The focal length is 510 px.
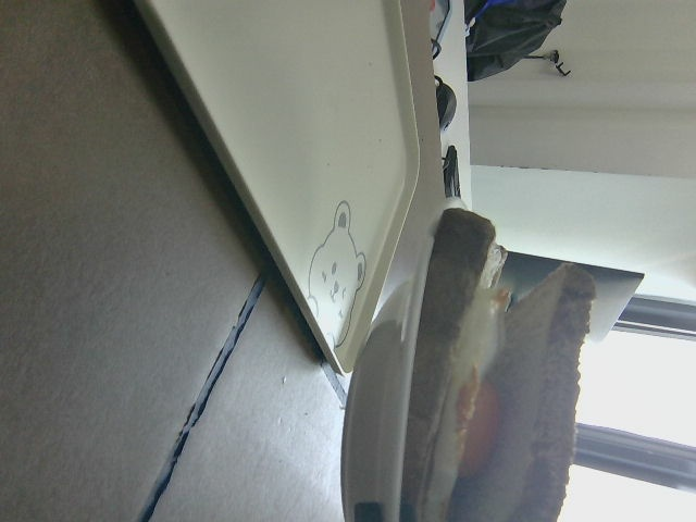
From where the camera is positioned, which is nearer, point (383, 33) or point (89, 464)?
point (89, 464)

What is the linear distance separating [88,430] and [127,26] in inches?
6.03

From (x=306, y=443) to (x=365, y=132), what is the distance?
25.9cm

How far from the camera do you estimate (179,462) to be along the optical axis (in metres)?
0.250

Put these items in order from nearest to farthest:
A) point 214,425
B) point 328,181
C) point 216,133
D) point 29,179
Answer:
point 29,179 → point 216,133 → point 214,425 → point 328,181

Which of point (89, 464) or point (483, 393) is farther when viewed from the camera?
point (89, 464)

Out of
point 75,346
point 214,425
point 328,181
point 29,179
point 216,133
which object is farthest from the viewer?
point 328,181

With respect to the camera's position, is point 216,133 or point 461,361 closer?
point 461,361

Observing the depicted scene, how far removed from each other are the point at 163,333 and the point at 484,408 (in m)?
0.142

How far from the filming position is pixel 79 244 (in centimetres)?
18.0

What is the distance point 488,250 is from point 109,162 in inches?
5.56

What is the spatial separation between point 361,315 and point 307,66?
232 millimetres

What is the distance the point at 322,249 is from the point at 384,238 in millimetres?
149

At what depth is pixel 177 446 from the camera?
0.247 meters

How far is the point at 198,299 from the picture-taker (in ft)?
0.812

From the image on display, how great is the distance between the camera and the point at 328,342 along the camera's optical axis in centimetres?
41.0

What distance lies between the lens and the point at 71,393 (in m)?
0.185

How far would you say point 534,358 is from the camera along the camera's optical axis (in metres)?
0.167

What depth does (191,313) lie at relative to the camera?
0.244 metres

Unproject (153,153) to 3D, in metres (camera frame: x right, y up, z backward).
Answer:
(-0.080, 0.045, -0.208)

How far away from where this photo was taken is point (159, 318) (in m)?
0.223

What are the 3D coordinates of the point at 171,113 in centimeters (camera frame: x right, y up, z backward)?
(-7.5, 6.3, -21.3)

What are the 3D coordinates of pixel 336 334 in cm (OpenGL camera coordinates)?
(-1.0, -5.9, -42.3)
